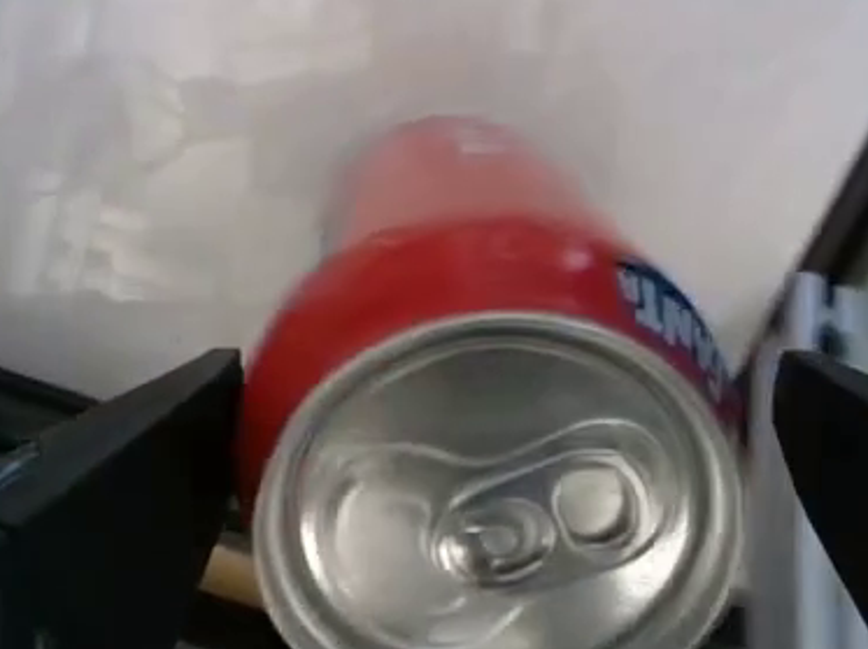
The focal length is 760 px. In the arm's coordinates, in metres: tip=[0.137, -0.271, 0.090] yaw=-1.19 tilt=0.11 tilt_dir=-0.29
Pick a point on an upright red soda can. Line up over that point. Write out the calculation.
Upright red soda can: pixel (496, 405)
Spot straight below the gripper: (488, 383)
Offset right in the picture: about -0.003 m
Offset up in the picture: about 0.007 m (as if seen from straight overhead; perspective puts the point's pixel below the landing spot)
Picture right, in the arm's axes = (cos(yaw), sin(yaw)) = (cos(-1.19), sin(-1.19)) = (0.372, -0.928)
Picture up, in the arm's axes = (-sin(yaw), cos(yaw)) = (0.928, 0.372)
Move = offset right * picture right + offset up * picture up = -0.003 * (0.372, -0.928) + 0.007 * (0.928, 0.372) = (0.005, 0.005) m
New position = tip + move = (0.137, -0.271) + (0.005, 0.005) = (0.142, -0.266) m
Distance to move = sqrt(0.005^2 + 0.005^2) = 0.007 m
Lined up to begin with (within 0.02 m)? 0.007 < 0.02, so yes
